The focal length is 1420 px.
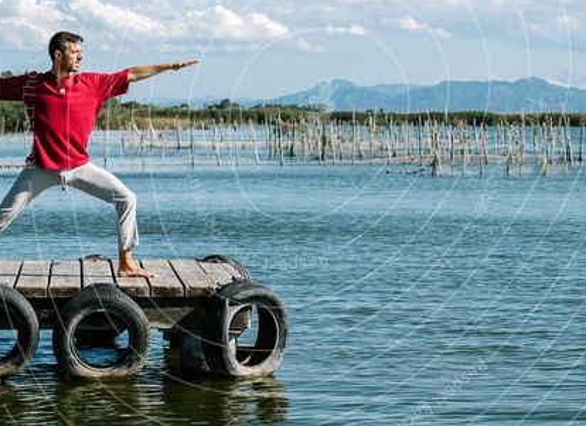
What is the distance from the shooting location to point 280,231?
3997 centimetres

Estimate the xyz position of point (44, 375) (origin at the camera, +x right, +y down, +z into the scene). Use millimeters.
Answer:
(-2798, 1831, 16127)

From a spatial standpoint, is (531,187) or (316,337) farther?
(531,187)

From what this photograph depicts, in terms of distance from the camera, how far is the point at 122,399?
49.6ft

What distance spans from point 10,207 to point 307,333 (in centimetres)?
699

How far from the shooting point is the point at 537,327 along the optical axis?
837 inches

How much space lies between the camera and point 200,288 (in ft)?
50.6

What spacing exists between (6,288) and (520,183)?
50870 mm

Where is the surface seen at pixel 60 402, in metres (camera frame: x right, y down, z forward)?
(-2.41, 1.96, 14.85)

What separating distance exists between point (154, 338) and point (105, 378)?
11.6 ft

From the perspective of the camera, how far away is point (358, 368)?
1736cm

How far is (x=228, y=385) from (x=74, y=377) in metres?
1.68

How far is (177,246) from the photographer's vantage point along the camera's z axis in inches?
1389

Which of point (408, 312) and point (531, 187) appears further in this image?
point (531, 187)

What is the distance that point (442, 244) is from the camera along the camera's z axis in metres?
36.3

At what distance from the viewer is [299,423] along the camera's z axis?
14162 millimetres

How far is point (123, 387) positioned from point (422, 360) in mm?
4279

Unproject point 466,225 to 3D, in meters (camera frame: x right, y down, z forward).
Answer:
(5.17, 0.38, 42.30)

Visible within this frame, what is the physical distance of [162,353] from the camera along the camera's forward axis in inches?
709

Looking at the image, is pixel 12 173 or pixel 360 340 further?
pixel 12 173

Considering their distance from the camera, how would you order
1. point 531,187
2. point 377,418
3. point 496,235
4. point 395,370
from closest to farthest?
1. point 377,418
2. point 395,370
3. point 496,235
4. point 531,187

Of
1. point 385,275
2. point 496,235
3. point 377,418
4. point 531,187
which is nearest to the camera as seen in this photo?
point 377,418

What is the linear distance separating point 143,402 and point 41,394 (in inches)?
43.8
